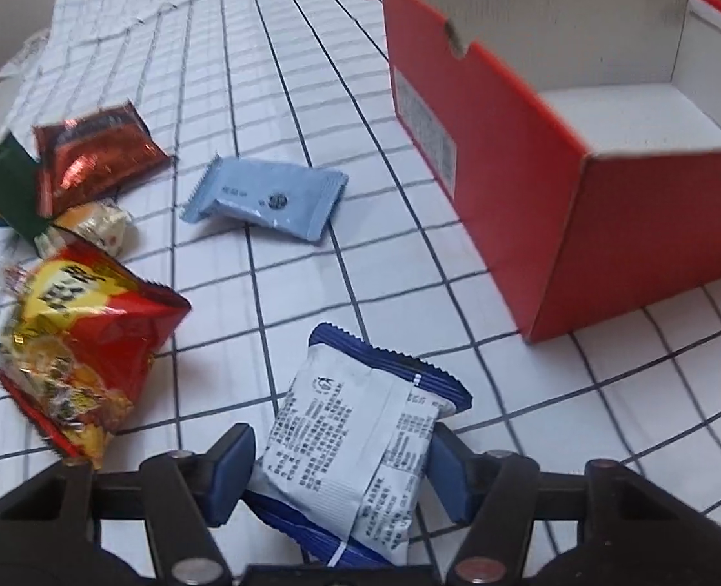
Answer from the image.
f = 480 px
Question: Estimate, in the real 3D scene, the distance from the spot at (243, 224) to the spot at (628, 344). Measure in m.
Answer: 0.224 m.

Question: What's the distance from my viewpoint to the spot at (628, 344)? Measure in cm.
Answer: 20.9 cm.

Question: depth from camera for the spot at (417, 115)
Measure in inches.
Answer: 11.2 in.

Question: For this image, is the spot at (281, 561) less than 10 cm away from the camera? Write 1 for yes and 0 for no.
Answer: 0

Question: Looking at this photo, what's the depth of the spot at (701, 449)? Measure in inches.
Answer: 6.8 in.

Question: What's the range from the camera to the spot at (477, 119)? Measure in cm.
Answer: 19.9 cm.

